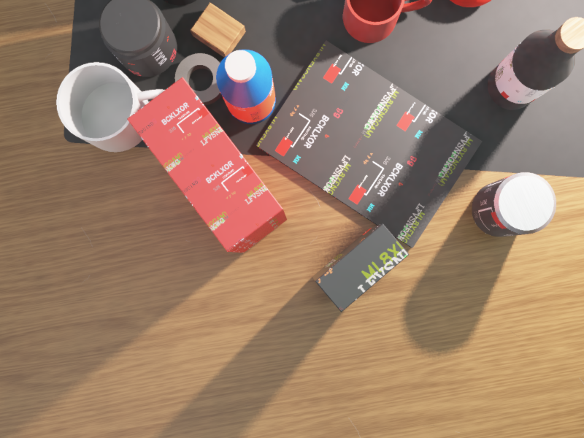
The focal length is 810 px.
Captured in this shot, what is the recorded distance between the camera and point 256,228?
2.479ft

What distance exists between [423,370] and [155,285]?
0.34 metres

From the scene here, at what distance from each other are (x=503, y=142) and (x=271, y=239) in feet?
1.00

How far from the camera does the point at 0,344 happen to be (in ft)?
3.20

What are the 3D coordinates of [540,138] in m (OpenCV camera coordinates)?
(0.302, -0.098, 0.980)

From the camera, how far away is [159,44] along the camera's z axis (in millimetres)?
899

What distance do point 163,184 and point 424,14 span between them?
0.38 meters

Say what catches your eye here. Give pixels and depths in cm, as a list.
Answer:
- can (515, 205): 85.5 cm
- box (360, 266): 79.5 cm
- bottle (247, 86): 83.1 cm
- jar (138, 36): 88.0 cm

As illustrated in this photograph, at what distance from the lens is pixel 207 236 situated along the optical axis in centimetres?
97.9

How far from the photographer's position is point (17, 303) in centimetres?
97.8

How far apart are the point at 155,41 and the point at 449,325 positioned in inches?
18.75

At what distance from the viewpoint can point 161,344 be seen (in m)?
0.97

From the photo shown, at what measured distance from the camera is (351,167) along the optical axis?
3.184 feet

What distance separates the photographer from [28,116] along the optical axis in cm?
98.8

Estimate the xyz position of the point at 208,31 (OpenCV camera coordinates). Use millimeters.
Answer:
(-100, -224, 963)
